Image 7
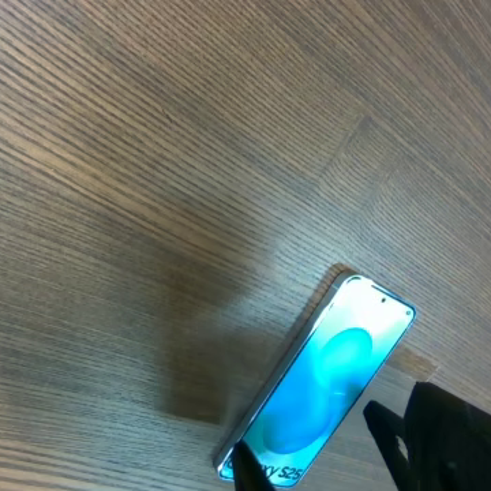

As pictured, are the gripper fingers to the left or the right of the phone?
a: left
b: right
a
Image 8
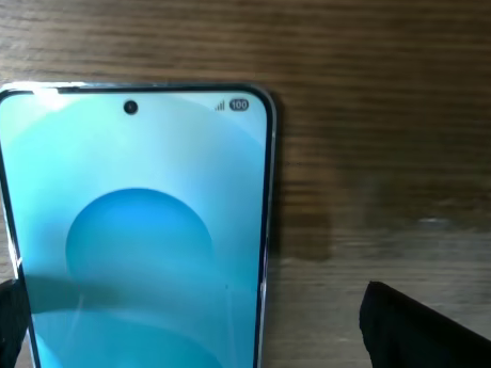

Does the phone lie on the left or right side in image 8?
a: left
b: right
a
